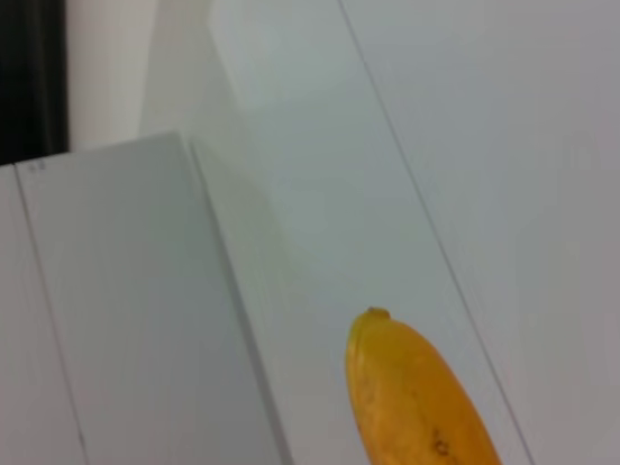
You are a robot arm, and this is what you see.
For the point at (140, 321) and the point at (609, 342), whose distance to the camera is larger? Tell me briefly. My answer is the point at (140, 321).
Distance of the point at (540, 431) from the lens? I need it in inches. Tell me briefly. The point at (540, 431) sits about 25.2 inches away.
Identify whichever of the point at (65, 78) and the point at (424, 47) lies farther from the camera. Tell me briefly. The point at (65, 78) is further.
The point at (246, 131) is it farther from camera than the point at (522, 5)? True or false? True.
